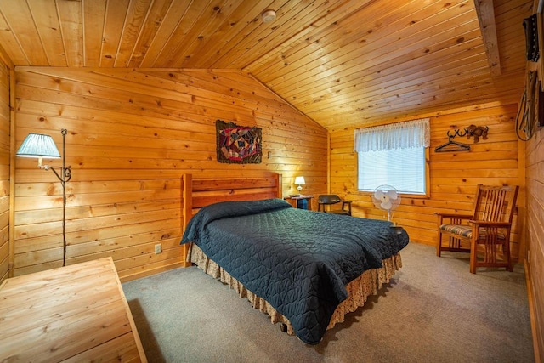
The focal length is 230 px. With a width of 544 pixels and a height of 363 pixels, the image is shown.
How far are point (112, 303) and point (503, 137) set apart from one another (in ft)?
15.6

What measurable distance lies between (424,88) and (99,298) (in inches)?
166

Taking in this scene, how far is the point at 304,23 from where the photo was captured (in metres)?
2.41

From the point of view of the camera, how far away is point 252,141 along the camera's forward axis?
3.75 metres

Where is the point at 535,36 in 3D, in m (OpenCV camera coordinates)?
(1.34, -0.73, 1.18)

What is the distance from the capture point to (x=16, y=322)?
1.22 metres

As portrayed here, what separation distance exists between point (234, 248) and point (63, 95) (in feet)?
7.28

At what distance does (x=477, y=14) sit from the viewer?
2043mm

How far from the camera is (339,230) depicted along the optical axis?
7.36 ft

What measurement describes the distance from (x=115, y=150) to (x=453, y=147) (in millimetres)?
4672

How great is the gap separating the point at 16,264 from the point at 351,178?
194 inches

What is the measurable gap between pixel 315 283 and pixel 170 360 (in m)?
1.07

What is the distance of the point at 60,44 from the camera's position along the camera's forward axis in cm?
180

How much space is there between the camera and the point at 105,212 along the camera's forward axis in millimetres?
2490

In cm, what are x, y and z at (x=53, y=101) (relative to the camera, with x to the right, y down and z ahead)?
(-208, -76, 221)

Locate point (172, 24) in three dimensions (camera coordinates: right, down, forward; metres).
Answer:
(-0.80, -1.26, 1.86)

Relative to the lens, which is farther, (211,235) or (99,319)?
(211,235)

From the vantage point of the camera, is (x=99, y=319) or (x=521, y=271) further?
(x=521, y=271)

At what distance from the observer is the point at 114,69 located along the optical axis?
8.27 feet

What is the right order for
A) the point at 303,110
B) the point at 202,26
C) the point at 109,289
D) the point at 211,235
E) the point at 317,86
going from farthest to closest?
1. the point at 303,110
2. the point at 317,86
3. the point at 211,235
4. the point at 202,26
5. the point at 109,289

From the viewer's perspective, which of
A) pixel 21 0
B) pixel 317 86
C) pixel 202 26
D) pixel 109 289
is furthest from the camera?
pixel 317 86

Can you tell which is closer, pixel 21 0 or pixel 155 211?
pixel 21 0

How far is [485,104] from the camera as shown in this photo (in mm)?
3285
